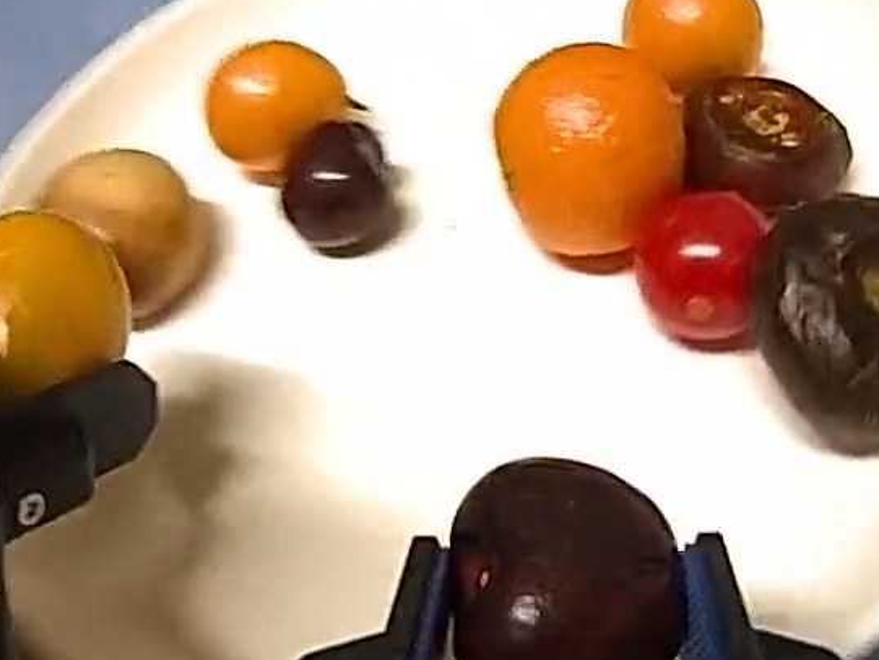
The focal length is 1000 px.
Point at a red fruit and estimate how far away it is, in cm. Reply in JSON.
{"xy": [699, 239], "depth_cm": 19.7}
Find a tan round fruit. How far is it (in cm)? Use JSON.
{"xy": [121, 195], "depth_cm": 21.7}
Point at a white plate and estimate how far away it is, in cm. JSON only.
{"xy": [338, 400], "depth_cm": 21.6}
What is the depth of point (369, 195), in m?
0.228
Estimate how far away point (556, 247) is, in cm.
22.1
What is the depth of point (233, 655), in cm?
17.3
